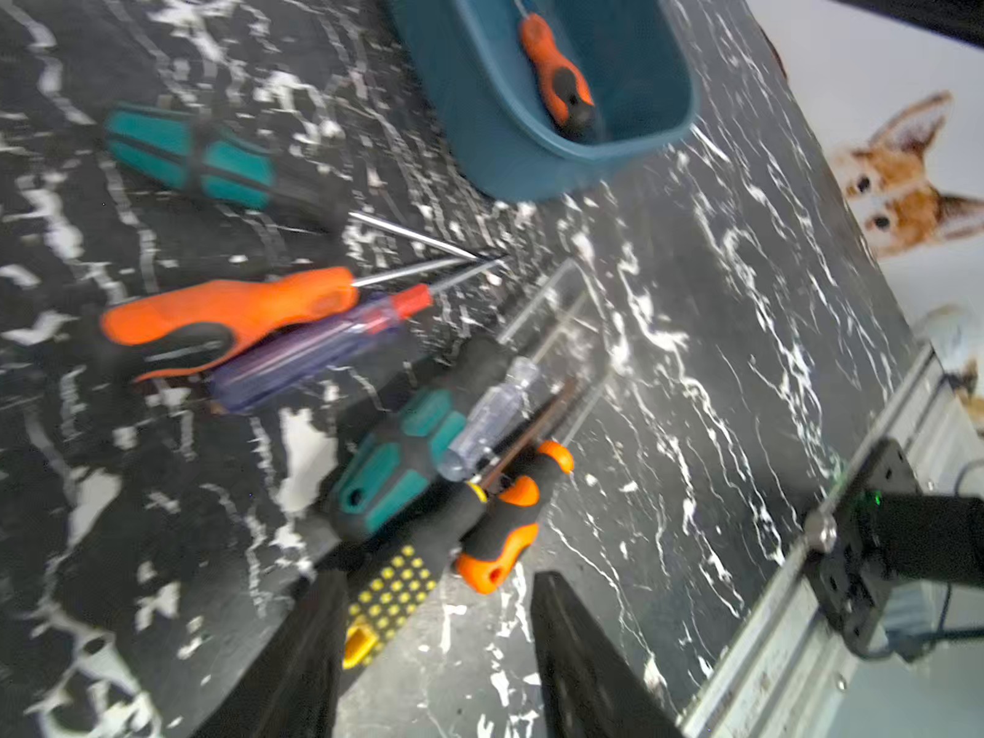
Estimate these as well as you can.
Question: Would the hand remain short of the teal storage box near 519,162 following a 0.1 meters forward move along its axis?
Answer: yes

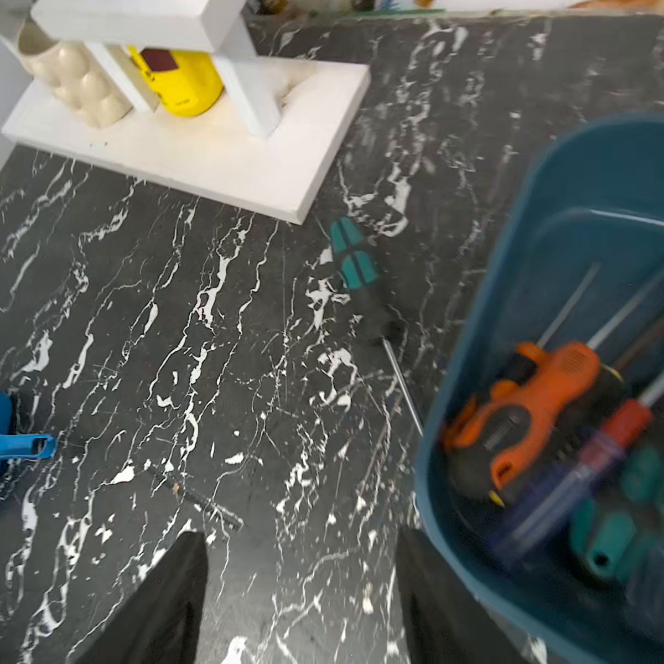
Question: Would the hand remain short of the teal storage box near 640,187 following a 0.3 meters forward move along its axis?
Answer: no

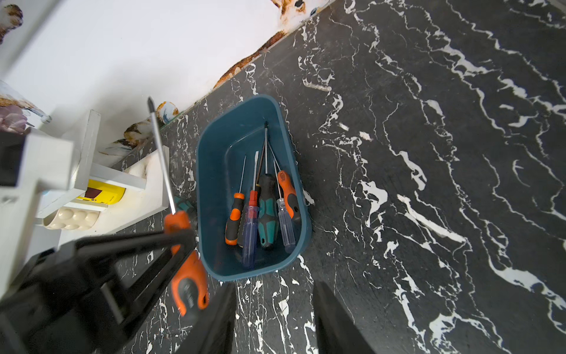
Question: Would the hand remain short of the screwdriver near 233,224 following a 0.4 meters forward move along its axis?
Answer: no

